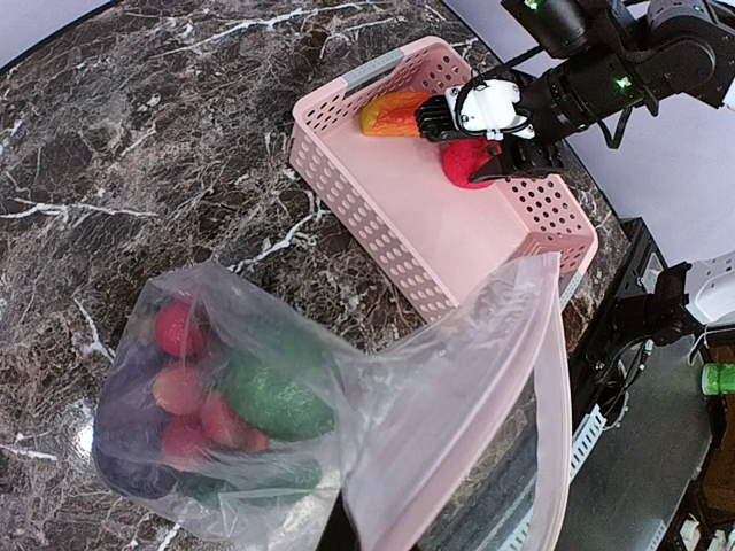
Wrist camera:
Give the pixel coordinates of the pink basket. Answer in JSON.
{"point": [379, 219]}
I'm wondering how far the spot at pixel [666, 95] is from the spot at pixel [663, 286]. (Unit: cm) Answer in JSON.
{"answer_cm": 30}
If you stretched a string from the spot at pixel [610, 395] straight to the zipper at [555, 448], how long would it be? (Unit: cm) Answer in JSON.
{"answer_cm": null}
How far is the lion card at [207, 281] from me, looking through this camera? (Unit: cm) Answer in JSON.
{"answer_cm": null}
